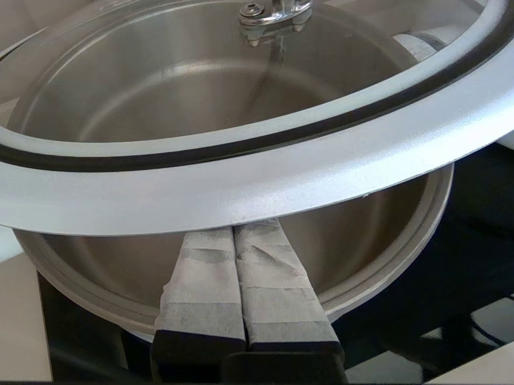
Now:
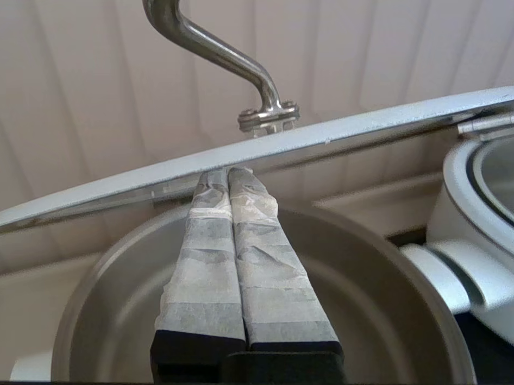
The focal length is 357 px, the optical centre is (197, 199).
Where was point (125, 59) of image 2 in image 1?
out of view
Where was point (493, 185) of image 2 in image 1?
out of view
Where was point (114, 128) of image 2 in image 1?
out of view
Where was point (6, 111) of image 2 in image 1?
out of view
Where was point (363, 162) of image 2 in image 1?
out of view
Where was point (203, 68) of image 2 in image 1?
out of view
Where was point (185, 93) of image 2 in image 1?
out of view
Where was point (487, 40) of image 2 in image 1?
out of view
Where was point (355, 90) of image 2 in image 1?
out of view
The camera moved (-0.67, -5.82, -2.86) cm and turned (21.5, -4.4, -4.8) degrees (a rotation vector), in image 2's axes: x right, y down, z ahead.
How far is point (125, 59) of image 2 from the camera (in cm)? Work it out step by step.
Same point in image 1: out of view, so can't triangulate
Estimated depth ≈ 37.8 cm
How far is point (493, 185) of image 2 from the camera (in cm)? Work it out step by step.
Same point in image 1: out of view, so can't triangulate
Estimated depth ≈ 46.5 cm
